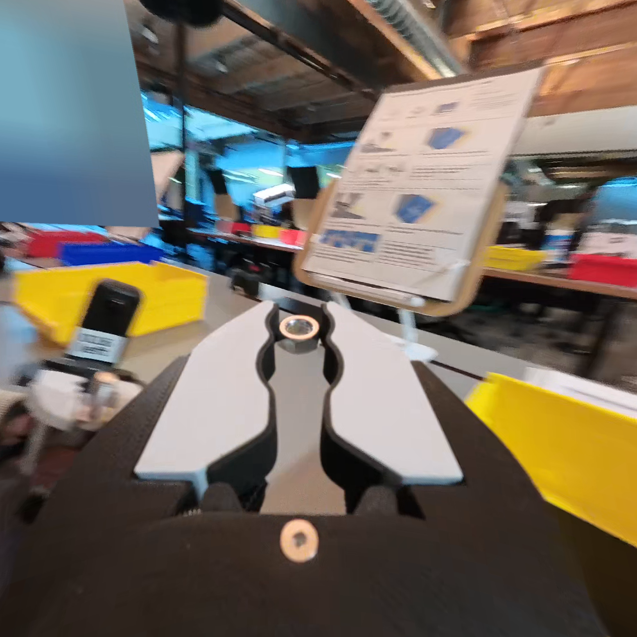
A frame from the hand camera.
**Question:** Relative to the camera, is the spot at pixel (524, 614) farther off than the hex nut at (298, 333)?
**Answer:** nope

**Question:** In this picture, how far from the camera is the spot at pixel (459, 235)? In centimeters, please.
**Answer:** 50.0

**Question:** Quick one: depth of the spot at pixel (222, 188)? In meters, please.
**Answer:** 2.922

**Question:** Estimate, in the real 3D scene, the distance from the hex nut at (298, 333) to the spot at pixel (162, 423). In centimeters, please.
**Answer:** 6.2

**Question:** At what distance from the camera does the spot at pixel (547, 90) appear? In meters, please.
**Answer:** 5.180

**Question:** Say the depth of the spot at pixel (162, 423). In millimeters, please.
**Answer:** 71

